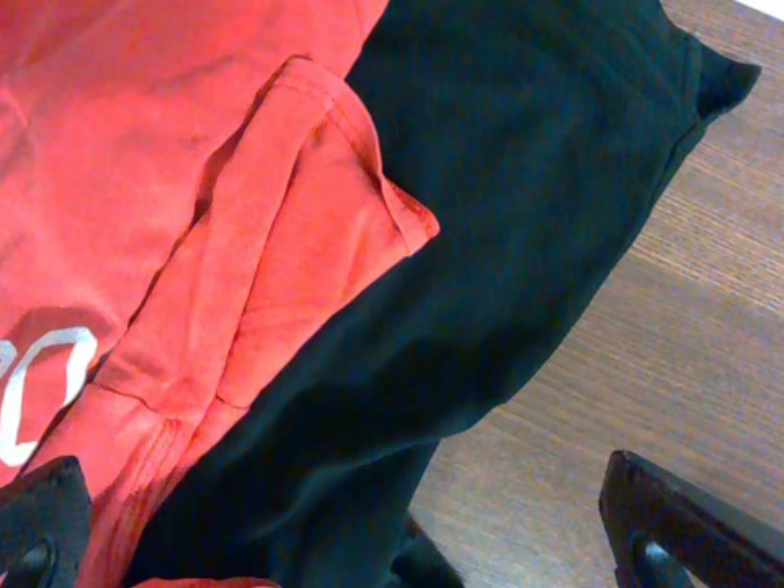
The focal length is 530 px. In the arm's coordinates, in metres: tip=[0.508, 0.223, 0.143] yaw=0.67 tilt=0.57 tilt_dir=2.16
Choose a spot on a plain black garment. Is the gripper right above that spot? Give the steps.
Plain black garment: at (541, 100)
Spot straight below the gripper: (330, 408)
Gap right in the picture: about 0.096 m
Gap up in the picture: about 0.140 m
Picture right, in the arm's axes = (cos(yaw), sin(yaw)) = (cos(0.67), sin(0.67)) = (0.784, 0.621)
Picture up, in the arm's axes = (-sin(yaw), cos(yaw)) = (-0.621, 0.784)
Move = gap right * picture right + gap up * picture up = 0.096 * (0.784, 0.621) + 0.140 * (-0.621, 0.784) = (-0.012, 0.169) m
Goal = tip + move = (0.508, 0.223) + (-0.012, 0.169) = (0.496, 0.392) m
Length of the move = sqrt((-0.012)^2 + 0.169^2) = 0.169 m
Lined up (within 0.02 m)? 0.169 >= 0.02, so no
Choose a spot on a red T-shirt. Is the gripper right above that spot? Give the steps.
Red T-shirt: at (172, 214)
Spot straight below the gripper: (330, 408)
Gap right in the picture: about -0.064 m
Gap up in the picture: about 0.077 m
Picture right, in the arm's axes = (cos(yaw), sin(yaw)) = (cos(0.67), sin(0.67)) = (0.784, 0.621)
Picture up, in the arm's axes = (-sin(yaw), cos(yaw)) = (-0.621, 0.784)
Move = gap right * picture right + gap up * picture up = -0.064 * (0.784, 0.621) + 0.077 * (-0.621, 0.784) = (-0.098, 0.021) m
Goal = tip + move = (0.508, 0.223) + (-0.098, 0.021) = (0.410, 0.244) m
Length of the move = sqrt((-0.098)^2 + 0.021^2) = 0.100 m
Lined up (within 0.02 m)? 0.100 >= 0.02, so no
